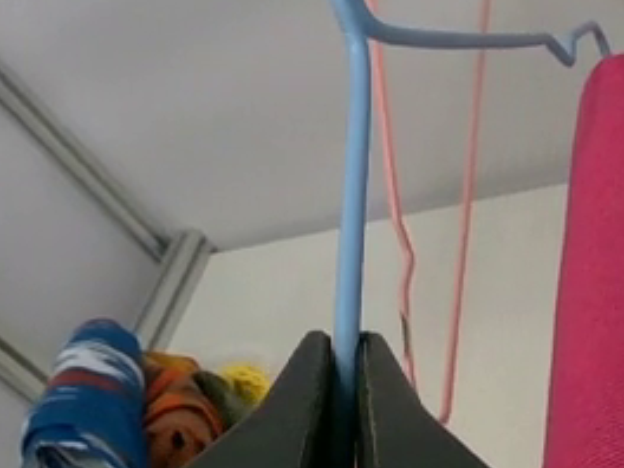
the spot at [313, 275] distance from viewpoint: 1.03m
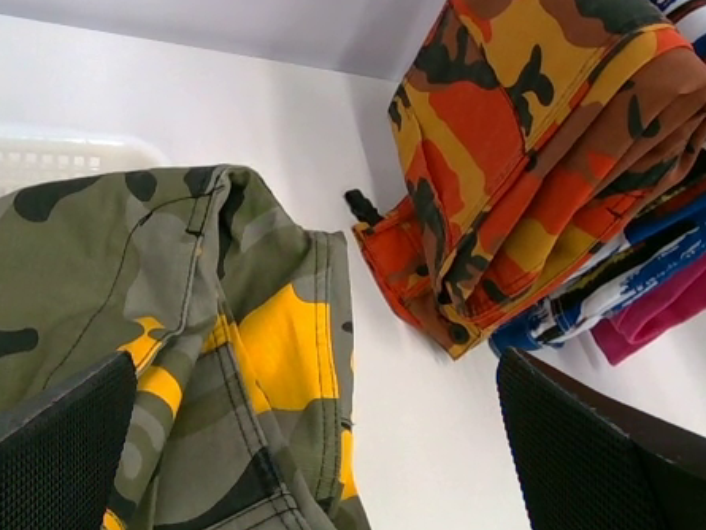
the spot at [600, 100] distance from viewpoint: 0.39m
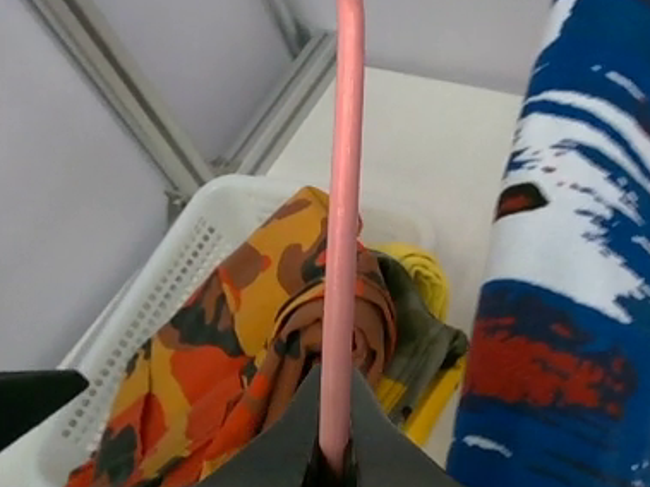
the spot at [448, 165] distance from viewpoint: 0.74m
